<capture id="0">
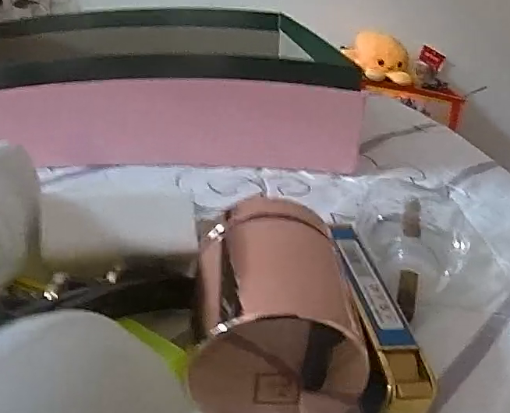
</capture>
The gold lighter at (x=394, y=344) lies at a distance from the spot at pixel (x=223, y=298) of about 5.1 cm.
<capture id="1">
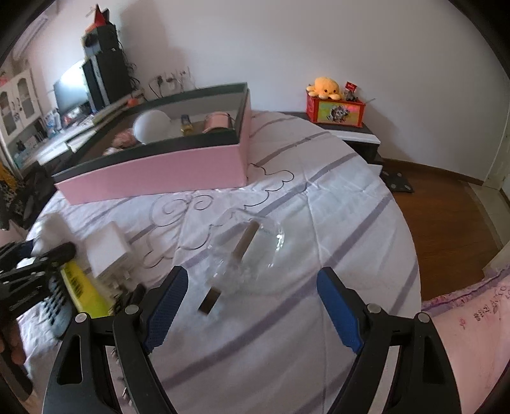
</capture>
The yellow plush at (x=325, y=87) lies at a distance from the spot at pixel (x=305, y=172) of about 96.6 cm.
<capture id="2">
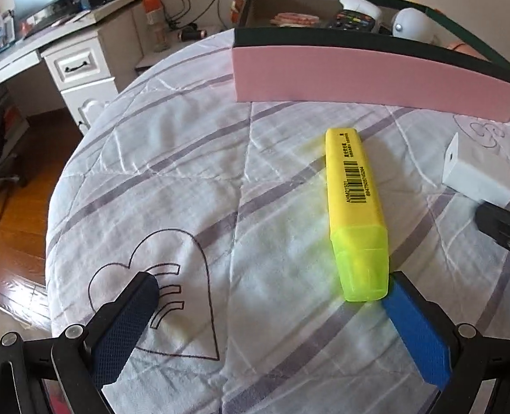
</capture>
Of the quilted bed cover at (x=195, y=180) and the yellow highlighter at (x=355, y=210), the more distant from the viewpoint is the quilted bed cover.
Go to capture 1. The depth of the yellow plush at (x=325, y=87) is 82.1 cm.
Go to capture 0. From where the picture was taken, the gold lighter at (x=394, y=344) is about 12.6 cm away.
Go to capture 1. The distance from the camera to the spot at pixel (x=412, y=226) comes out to 94.9 cm.
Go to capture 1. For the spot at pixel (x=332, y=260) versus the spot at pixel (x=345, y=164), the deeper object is the spot at pixel (x=345, y=164).
